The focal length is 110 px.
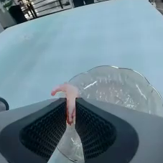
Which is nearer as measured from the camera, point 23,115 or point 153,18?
point 23,115

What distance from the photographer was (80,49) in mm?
297

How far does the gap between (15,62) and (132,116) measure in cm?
40.8

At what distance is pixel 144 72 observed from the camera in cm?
19.5

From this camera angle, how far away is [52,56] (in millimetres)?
316

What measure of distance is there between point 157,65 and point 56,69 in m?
0.230

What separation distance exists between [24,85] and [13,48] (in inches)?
11.52

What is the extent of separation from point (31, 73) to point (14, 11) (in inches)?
108.32

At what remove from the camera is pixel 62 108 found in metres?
0.109

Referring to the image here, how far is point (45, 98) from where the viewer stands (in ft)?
0.764

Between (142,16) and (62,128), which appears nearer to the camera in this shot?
(62,128)

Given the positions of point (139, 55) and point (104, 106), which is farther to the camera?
point (139, 55)

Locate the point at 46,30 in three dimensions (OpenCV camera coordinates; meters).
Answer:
(-0.170, -0.235, 0.460)

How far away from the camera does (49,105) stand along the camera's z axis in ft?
0.322

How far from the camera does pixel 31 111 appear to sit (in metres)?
0.083

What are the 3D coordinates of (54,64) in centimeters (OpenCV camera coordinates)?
(-7.2, -4.2, 28.8)

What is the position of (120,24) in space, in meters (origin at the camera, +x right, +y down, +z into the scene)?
(0.133, -0.176, 0.309)

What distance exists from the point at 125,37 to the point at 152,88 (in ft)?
0.566

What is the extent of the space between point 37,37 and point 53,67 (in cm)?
26.3

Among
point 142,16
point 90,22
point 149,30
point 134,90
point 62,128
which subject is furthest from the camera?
point 90,22

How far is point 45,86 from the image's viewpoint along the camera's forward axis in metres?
0.253

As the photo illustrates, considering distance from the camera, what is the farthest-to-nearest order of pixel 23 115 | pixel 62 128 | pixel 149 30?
pixel 149 30 → pixel 62 128 → pixel 23 115

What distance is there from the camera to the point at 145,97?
15.7 cm
